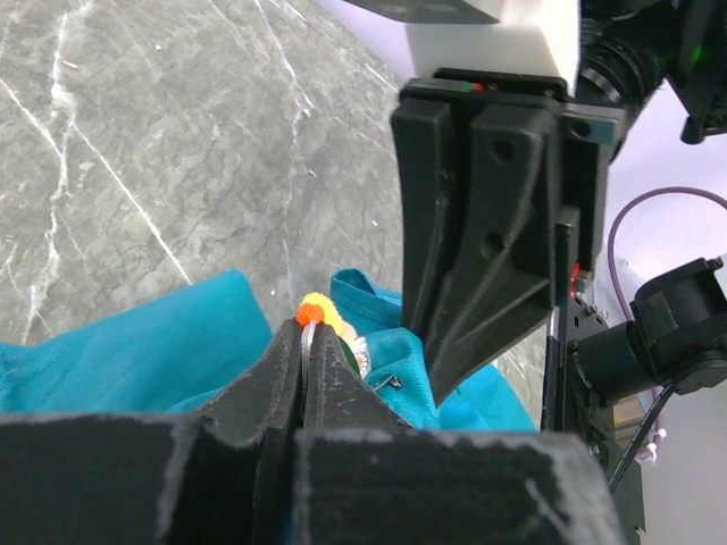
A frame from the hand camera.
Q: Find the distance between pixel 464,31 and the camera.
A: 16.4 centimeters
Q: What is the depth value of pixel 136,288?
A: 26.5 centimeters
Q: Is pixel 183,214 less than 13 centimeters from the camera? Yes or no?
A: no
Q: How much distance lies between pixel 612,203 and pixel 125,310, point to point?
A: 64.7 centimeters
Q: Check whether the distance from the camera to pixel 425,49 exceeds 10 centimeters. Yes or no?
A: yes
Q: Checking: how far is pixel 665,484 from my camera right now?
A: 49.1 centimeters
